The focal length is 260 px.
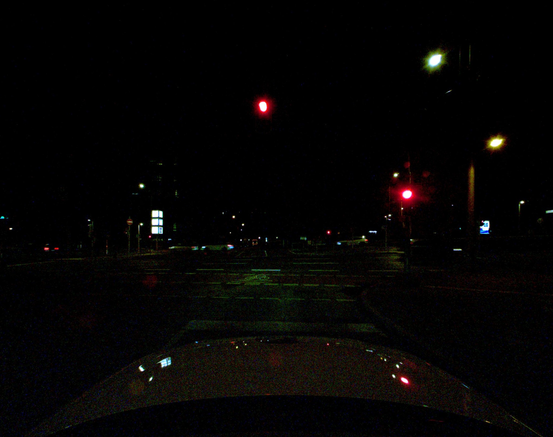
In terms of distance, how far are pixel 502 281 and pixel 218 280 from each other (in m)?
9.50

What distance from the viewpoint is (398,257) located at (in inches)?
748

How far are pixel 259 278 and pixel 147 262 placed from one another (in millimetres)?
14028

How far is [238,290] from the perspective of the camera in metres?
7.76

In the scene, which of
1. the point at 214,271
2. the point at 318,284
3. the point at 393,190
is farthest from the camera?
the point at 393,190

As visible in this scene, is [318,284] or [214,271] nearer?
[318,284]

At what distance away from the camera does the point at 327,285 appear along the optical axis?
8.70 metres

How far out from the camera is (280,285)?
28.4 feet

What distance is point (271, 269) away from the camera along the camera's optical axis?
13666mm

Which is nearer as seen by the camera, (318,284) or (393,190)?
(318,284)

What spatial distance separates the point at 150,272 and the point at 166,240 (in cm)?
4555

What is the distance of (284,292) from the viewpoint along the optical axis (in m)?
7.52

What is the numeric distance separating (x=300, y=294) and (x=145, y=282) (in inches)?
230

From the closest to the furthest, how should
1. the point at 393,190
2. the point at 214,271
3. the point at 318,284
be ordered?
the point at 318,284, the point at 214,271, the point at 393,190

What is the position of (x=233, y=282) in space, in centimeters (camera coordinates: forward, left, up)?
(931, 159, -230)

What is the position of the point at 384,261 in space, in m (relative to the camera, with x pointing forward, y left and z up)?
(16.90, -7.02, -2.80)

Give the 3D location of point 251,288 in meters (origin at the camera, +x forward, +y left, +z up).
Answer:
(8.18, 0.82, -2.23)

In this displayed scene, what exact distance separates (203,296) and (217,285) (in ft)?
6.37

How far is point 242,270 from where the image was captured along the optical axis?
1307 cm

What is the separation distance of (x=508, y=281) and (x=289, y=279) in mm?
7046

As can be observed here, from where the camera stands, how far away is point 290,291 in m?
7.79

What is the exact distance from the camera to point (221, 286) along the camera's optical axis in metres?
8.69
